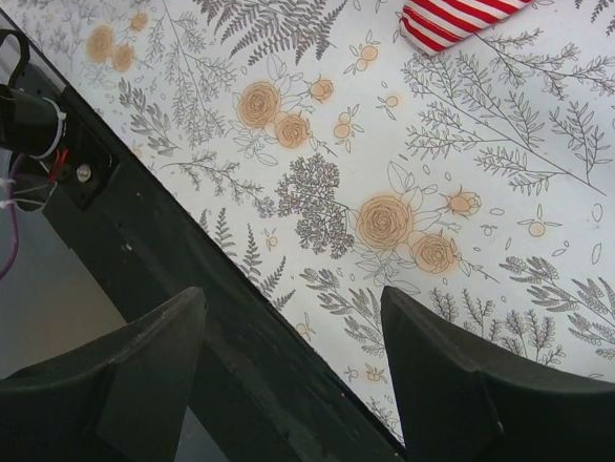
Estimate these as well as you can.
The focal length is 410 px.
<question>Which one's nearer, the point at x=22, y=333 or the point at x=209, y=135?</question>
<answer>the point at x=209, y=135</answer>
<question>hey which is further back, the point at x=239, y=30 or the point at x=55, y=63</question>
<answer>the point at x=55, y=63</answer>
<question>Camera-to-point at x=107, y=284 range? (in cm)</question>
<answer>around 40.6 cm</answer>
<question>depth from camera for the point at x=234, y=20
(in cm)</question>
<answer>around 36.6 cm</answer>
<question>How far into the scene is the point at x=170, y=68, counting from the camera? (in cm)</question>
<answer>around 39.2 cm</answer>
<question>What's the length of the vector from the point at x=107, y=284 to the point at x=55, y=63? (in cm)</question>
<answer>around 26.3 cm</answer>
